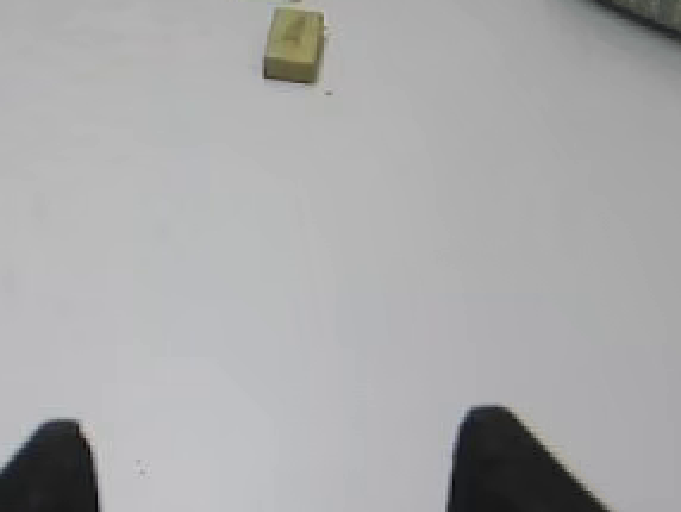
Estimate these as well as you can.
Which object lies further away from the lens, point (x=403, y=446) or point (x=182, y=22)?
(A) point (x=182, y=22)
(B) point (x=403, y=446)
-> A
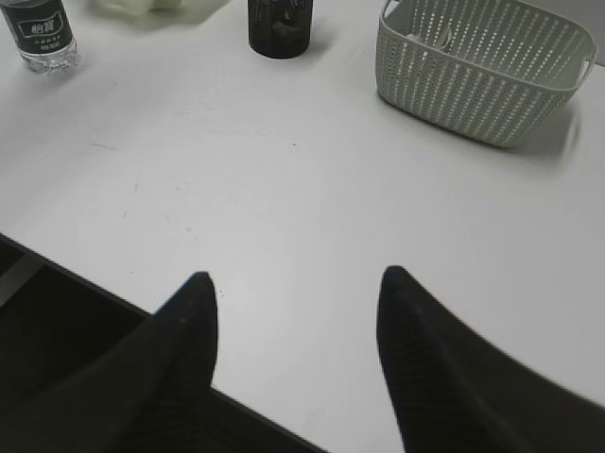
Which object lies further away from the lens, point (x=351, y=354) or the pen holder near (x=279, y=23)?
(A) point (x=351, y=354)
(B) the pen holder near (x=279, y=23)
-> B
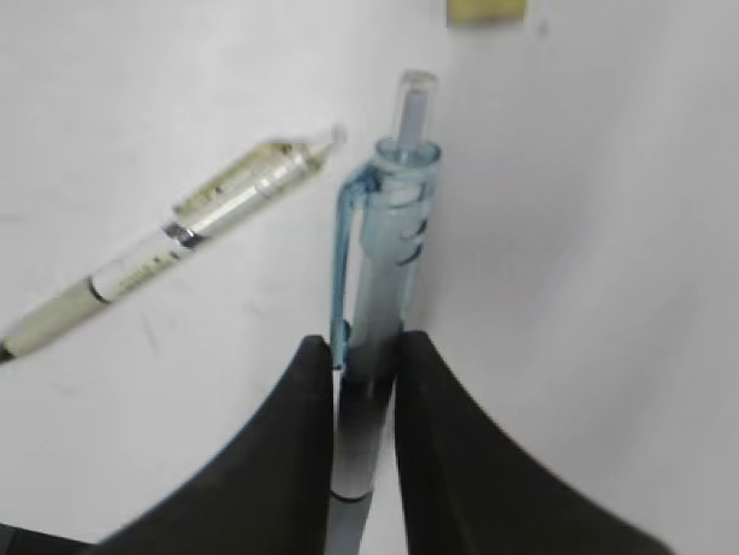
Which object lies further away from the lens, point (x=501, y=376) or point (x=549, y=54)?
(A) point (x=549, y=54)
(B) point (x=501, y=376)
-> B
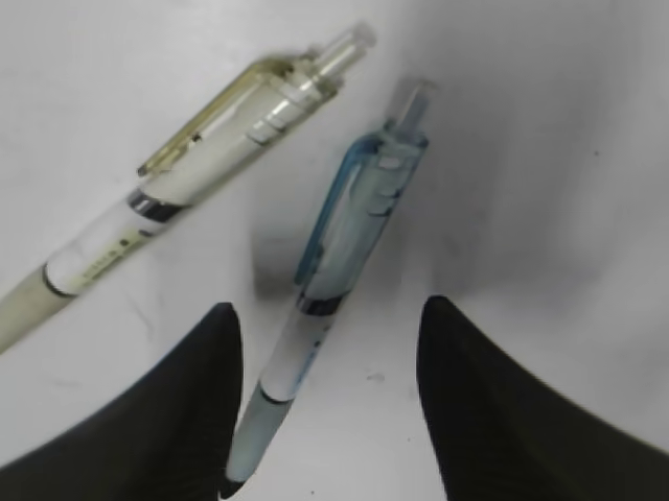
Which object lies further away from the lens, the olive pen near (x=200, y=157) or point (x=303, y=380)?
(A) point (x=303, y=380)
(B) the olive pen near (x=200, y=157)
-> A
